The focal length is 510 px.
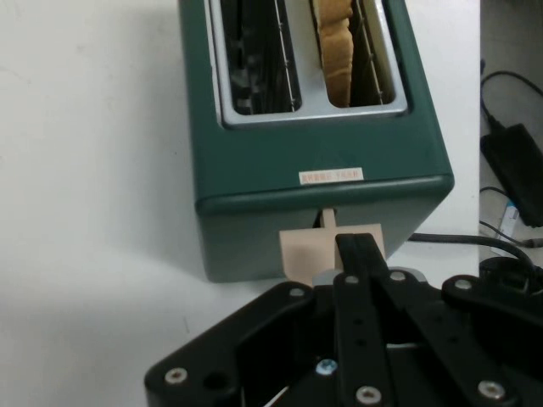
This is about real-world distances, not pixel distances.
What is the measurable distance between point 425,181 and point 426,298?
11.2 cm

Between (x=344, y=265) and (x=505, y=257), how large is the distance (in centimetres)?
75.0

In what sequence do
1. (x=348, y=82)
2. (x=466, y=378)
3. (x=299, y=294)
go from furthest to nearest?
(x=348, y=82) → (x=299, y=294) → (x=466, y=378)

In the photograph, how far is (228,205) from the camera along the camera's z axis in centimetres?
23.3

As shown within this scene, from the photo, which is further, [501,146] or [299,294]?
[501,146]

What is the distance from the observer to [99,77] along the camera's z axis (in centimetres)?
43.4

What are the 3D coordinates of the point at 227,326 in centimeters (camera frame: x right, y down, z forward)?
(-1.1, 3.1, 12.8)

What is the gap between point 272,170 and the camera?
0.237 m

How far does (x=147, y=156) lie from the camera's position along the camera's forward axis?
411 millimetres

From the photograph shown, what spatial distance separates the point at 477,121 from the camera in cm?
44.5

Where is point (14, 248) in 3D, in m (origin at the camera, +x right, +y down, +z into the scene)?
(-0.187, 0.034, 0.376)

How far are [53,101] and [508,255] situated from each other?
28.92 inches

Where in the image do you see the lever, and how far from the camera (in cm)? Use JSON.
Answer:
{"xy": [300, 253], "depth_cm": 23.9}

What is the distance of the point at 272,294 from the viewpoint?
14.3 cm

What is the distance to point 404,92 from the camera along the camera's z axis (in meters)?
0.258

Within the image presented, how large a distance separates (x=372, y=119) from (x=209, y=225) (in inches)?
3.71

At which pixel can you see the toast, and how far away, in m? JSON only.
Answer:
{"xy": [336, 42], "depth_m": 0.251}

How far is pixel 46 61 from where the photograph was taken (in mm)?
436

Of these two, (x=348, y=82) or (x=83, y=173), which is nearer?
(x=348, y=82)
